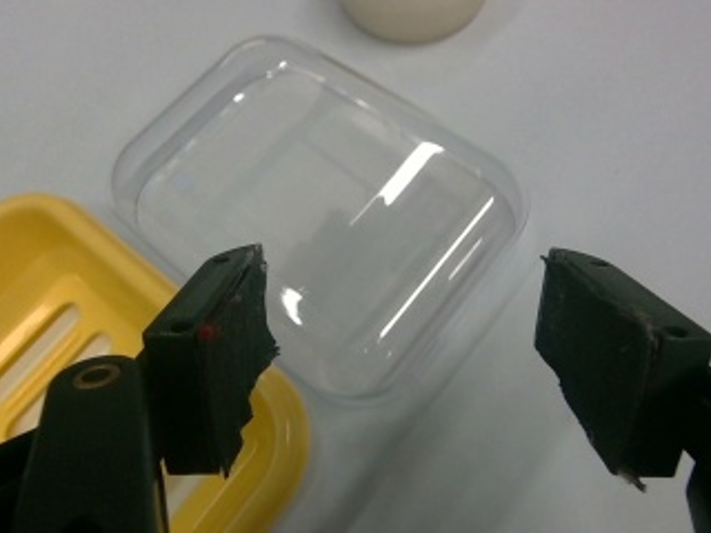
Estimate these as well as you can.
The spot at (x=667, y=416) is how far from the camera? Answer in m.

Roughly 0.071 m.

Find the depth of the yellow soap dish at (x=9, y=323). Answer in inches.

That's 6.5 in.

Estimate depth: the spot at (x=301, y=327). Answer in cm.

That's 16.3 cm.

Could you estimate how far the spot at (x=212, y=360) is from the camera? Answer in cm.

7.3 cm or so.

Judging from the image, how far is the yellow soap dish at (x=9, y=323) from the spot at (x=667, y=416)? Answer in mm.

189 mm or so.

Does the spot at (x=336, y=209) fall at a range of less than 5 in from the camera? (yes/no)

no

